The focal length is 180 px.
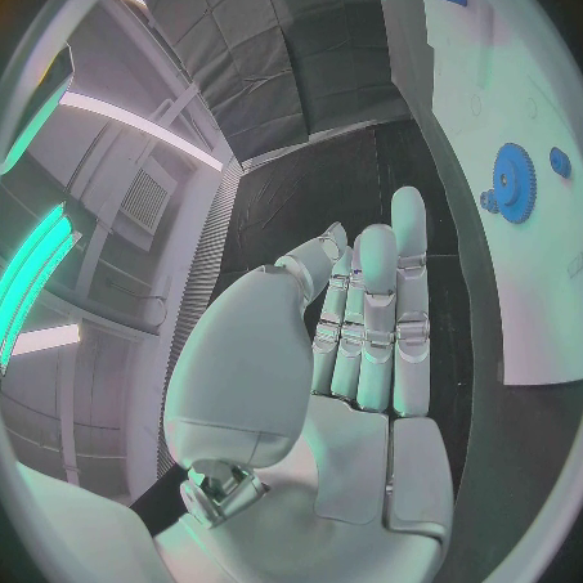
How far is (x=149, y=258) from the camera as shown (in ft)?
5.117

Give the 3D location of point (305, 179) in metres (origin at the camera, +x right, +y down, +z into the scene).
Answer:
(0.089, -0.579, 1.046)

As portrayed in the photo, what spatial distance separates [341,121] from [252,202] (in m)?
0.790

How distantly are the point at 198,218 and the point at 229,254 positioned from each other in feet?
2.402

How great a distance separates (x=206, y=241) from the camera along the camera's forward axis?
1430mm

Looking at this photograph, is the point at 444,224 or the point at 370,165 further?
the point at 370,165

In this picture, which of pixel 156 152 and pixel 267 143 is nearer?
pixel 267 143

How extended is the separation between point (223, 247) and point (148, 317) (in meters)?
1.075

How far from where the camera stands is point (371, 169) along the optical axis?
84.1 cm

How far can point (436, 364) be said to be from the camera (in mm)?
519

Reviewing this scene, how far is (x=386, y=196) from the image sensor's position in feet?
2.505

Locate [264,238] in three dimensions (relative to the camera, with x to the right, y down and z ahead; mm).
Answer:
(-169, -264, 1071)

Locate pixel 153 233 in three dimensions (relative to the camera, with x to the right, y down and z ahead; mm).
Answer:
(-1506, -508, 1542)

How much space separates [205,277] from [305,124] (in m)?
1.145

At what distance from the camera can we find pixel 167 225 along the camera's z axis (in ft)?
5.486

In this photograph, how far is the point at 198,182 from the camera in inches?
70.11

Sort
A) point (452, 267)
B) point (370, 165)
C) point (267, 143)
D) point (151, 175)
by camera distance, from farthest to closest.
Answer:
point (151, 175) > point (267, 143) > point (370, 165) > point (452, 267)

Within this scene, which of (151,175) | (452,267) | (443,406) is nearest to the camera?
(443,406)

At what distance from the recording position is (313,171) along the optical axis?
3.398 ft

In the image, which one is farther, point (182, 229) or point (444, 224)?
point (182, 229)

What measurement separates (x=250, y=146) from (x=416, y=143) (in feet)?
3.600

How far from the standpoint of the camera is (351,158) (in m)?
0.921

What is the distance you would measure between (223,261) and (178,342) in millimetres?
683
